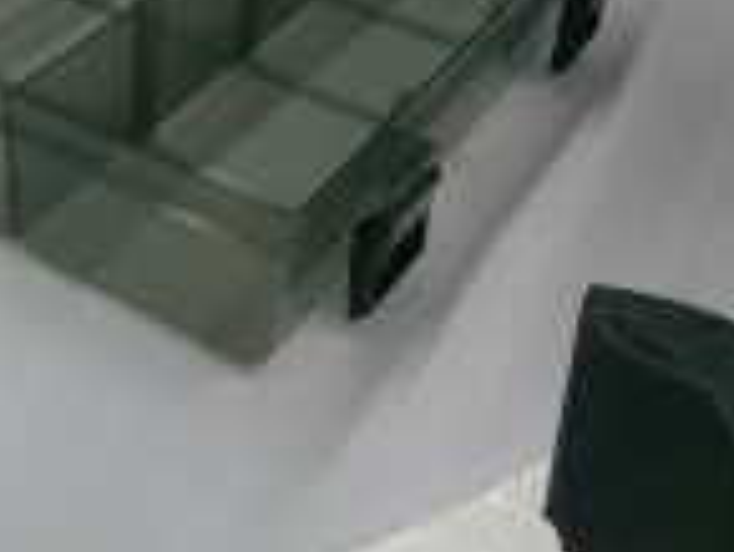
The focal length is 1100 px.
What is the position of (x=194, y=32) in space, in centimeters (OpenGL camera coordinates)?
(-4.3, 6.0, -27.8)

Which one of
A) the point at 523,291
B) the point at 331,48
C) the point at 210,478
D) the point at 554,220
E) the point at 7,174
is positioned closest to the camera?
the point at 210,478

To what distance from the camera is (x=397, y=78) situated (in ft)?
1.038

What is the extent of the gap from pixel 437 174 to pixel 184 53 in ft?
0.254

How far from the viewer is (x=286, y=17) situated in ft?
1.071

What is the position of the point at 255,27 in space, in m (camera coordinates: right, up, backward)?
(-0.031, 0.066, -0.306)

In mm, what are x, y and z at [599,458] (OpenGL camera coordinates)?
(20, -16, -103)

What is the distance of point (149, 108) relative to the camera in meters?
0.268

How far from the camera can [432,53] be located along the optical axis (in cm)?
32.9

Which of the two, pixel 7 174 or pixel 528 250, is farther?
pixel 528 250

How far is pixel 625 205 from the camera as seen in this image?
0.964 ft

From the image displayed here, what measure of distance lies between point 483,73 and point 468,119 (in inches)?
0.47

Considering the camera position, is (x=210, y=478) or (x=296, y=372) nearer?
(x=210, y=478)

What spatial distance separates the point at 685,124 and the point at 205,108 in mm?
131

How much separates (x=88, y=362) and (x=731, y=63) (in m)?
0.224

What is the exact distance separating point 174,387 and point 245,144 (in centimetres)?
8.5

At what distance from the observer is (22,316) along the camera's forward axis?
22.4 cm

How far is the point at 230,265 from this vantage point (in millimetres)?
213

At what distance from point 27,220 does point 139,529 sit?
77 mm

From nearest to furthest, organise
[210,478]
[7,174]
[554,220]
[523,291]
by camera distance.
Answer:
[210,478], [7,174], [523,291], [554,220]

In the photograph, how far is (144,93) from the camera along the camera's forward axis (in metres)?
0.263

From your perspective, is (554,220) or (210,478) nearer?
(210,478)

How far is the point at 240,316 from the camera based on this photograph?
219mm
